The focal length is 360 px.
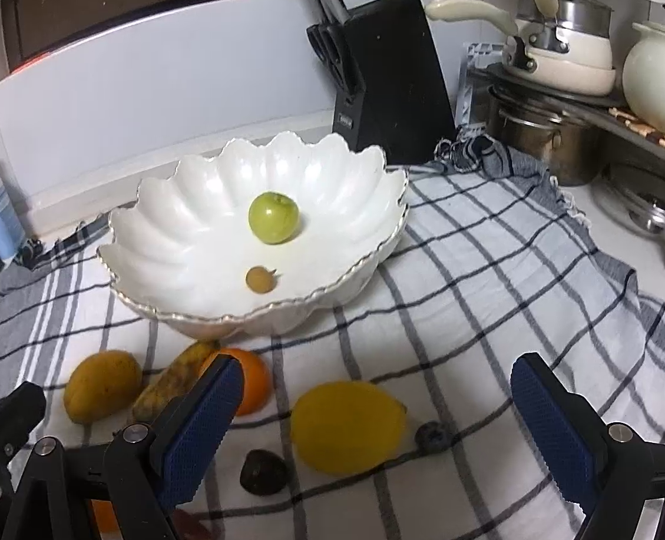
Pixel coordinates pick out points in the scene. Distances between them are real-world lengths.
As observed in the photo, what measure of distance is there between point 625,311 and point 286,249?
32.0 cm

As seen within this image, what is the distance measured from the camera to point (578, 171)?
40.6 centimetres

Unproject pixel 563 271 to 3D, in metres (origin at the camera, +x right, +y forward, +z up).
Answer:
(0.214, 0.291, -0.003)

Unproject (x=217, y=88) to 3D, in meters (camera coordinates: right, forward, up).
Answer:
(-0.163, 0.435, 0.242)

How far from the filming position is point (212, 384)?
0.306 ft

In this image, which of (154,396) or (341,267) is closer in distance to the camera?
(154,396)

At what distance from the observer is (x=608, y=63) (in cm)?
31.8

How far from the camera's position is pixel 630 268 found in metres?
0.26

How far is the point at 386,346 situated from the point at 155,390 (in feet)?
0.55

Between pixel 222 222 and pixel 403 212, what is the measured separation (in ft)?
0.72

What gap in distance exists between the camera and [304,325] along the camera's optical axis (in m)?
0.28

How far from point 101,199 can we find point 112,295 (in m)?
0.21

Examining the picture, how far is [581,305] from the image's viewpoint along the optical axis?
0.26m

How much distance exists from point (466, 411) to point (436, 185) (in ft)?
0.99

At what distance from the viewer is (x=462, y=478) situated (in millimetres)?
181

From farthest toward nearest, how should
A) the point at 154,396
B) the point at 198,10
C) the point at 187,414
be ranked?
the point at 198,10 → the point at 154,396 → the point at 187,414

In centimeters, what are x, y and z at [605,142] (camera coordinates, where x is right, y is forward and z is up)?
(38.2, 38.3, 18.0)

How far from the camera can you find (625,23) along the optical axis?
1.008ft

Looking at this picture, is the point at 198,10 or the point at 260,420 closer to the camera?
the point at 260,420

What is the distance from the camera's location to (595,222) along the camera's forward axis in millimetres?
361

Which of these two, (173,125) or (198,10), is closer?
(198,10)

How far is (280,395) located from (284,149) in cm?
28.6

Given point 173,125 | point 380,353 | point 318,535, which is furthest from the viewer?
point 173,125
